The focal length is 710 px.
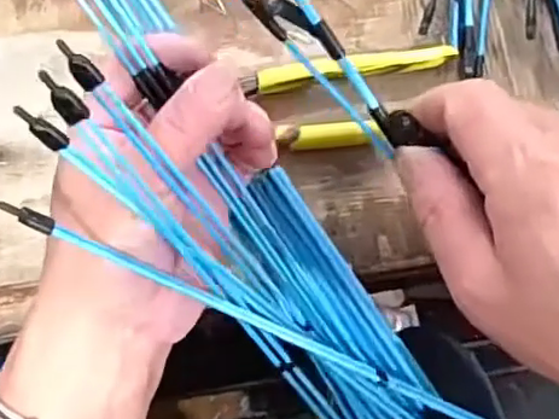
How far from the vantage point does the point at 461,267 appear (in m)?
0.227

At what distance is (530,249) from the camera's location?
0.676 ft

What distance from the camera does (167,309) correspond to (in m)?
0.259

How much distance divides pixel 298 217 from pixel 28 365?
127 millimetres

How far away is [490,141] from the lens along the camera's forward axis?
0.709 feet

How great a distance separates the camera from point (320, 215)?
347 millimetres

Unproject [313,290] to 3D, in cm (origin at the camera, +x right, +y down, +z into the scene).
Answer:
(1.3, 3.3, 31.4)

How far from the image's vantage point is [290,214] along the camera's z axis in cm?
31.3

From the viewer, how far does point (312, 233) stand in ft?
1.042

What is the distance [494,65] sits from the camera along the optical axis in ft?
1.266

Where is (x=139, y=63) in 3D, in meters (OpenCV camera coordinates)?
(-0.055, -0.058, 0.271)

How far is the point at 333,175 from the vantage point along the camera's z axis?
13.94 inches

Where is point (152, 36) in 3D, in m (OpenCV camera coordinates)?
(-0.049, -0.067, 0.265)
